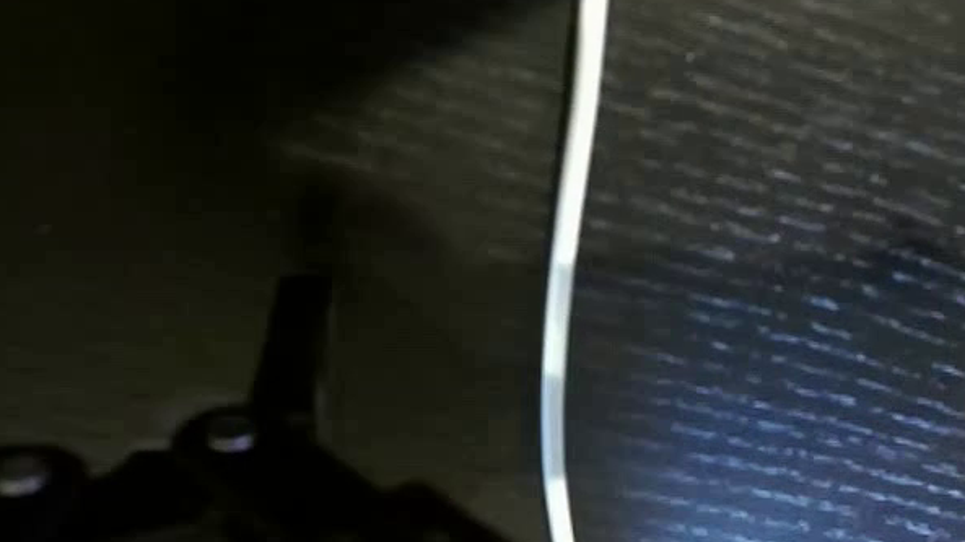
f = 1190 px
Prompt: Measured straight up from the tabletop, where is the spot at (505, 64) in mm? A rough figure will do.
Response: 0

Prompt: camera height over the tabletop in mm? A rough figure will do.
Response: 146

